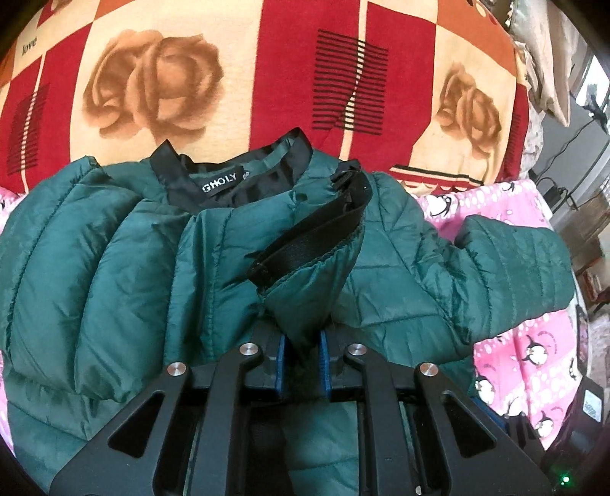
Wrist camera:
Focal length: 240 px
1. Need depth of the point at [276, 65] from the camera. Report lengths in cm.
21.1 cm
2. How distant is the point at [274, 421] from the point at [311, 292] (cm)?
9.4 cm
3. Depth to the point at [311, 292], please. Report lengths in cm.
8.7 cm
